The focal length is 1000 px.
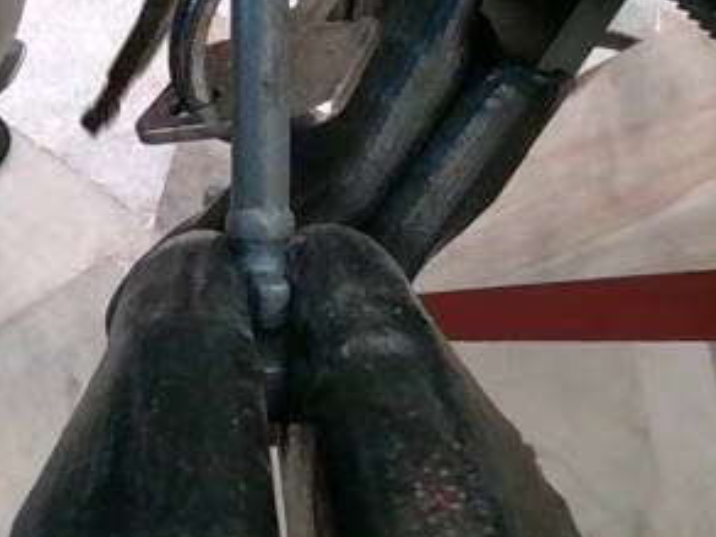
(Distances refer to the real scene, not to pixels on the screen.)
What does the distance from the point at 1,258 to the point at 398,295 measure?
793mm

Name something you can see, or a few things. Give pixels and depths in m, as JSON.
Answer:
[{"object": "thin metal key", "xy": [263, 91], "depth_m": 0.096}]

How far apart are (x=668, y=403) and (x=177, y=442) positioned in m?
1.098

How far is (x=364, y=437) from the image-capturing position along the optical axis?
0.067 meters

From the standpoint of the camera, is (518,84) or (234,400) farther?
(518,84)

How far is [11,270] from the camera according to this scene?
81.6 centimetres

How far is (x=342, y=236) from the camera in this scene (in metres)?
0.091

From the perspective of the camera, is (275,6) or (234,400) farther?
(275,6)

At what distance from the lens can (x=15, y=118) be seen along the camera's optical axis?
834mm

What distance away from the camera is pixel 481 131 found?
0.148 meters

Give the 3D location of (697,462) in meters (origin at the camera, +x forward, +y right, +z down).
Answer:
(1.101, 0.354, 0.203)

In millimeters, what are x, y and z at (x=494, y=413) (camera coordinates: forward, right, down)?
(71, 9, 10)

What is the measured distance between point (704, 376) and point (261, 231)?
1.106 m

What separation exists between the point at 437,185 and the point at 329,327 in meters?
0.072

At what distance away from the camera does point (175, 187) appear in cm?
89.3

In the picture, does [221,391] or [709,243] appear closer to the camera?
[221,391]

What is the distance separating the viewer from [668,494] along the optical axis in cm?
107.9

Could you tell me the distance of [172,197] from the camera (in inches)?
35.06
